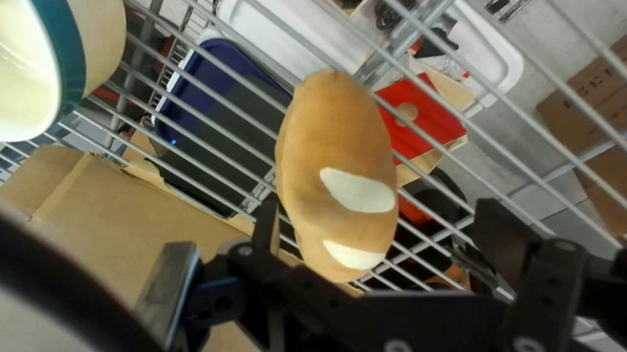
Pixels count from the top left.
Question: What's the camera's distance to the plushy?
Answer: 162 millimetres

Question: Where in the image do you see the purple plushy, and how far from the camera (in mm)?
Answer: not found

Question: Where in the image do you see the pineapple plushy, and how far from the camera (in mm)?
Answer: not visible

